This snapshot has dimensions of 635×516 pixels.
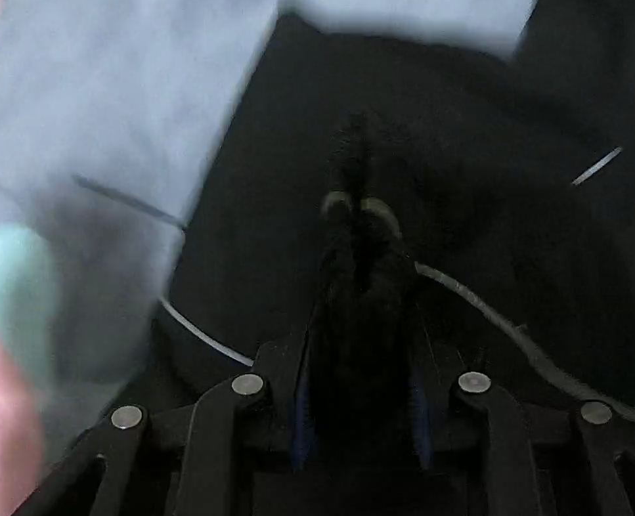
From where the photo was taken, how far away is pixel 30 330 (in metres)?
0.215

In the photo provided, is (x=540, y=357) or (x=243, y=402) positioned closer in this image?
(x=243, y=402)

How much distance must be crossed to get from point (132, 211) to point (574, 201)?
244 mm

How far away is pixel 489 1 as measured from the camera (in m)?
0.212

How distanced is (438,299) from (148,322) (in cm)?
15.1

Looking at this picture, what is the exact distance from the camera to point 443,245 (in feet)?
0.593

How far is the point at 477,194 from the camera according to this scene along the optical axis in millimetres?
183

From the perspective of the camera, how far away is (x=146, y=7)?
26.0 centimetres

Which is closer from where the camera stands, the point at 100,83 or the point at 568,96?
the point at 568,96

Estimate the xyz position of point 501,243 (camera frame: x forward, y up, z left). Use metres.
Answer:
(0.178, 0.006, -0.087)

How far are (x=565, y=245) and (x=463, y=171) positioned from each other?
0.208 feet

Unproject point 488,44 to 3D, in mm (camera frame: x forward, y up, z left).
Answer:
(202, 126, -101)

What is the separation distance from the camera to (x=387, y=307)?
9.9 centimetres

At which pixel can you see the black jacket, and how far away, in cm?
(591,136), 17.7 cm

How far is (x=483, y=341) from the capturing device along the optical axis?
0.168m

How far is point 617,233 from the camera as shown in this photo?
16.2cm

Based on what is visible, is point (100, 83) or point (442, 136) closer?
point (442, 136)

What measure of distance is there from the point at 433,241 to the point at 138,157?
181 mm
